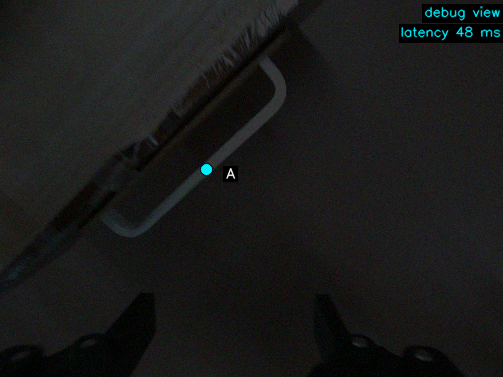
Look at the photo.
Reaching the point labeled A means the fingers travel 23 mm to the left, 74 mm up and 56 mm forward.
